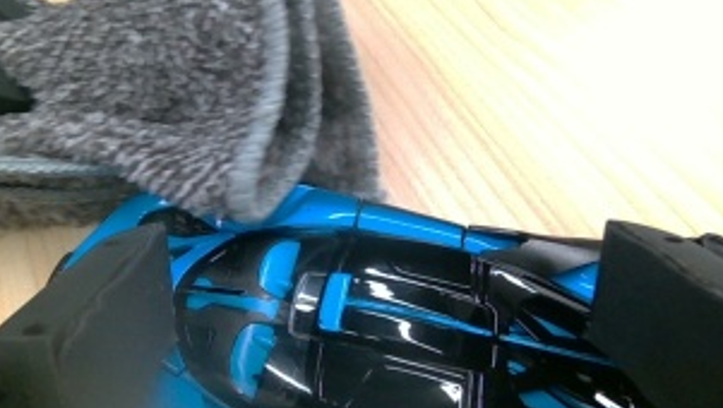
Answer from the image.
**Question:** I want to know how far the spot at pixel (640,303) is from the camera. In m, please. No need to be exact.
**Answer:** 0.08

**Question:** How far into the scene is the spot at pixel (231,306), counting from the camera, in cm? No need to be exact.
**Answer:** 10

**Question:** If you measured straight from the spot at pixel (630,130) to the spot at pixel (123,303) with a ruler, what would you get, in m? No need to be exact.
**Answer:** 0.17

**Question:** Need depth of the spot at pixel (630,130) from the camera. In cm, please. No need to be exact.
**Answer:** 18

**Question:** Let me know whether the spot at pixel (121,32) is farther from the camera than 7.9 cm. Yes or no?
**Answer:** yes

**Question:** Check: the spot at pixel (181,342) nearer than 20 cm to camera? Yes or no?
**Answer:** yes

